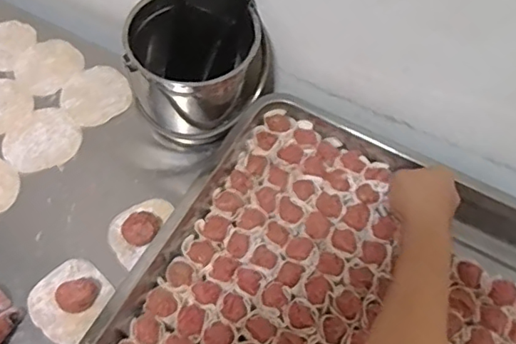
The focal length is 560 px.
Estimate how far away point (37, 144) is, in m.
0.640
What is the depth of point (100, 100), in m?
0.675
